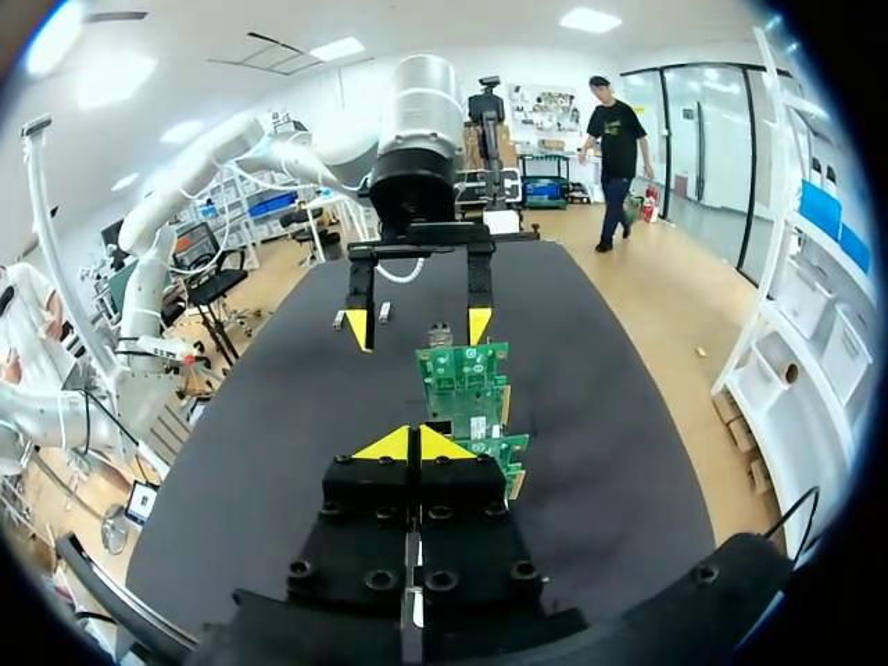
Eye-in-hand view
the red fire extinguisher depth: 2.762 metres
